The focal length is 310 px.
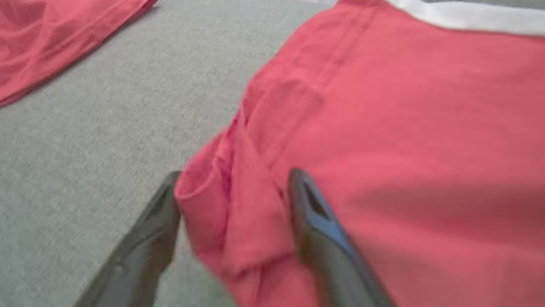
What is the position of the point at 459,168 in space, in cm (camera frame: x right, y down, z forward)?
(5.8, 0.5, 10.3)

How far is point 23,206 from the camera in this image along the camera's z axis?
14.7 cm

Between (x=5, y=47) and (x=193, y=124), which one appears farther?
(x=5, y=47)

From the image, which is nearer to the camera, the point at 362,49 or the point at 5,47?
the point at 362,49

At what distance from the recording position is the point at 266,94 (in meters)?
0.12

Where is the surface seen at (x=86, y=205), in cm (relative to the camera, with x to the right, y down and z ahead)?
(-9.5, 2.7, 14.5)

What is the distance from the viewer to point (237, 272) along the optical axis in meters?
0.09

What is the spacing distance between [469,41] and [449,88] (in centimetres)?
2.8

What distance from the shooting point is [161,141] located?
0.556 feet

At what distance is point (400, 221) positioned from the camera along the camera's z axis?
0.10m

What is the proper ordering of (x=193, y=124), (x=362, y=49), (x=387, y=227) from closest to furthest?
(x=387, y=227) < (x=362, y=49) < (x=193, y=124)

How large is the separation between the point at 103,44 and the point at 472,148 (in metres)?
0.27

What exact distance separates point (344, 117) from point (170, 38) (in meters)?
0.19

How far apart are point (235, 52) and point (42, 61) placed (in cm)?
14.9

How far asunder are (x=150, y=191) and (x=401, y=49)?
5.17 inches

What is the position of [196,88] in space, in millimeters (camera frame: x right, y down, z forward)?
(-51, -44, 200)

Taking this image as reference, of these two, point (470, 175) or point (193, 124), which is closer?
point (470, 175)

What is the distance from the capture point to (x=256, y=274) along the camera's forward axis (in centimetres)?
9.3

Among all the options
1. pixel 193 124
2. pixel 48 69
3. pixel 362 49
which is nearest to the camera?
pixel 362 49

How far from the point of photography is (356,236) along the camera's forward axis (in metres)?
0.09

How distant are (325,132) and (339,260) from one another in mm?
52

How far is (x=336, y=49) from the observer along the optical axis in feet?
0.45

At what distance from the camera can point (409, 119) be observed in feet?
0.37
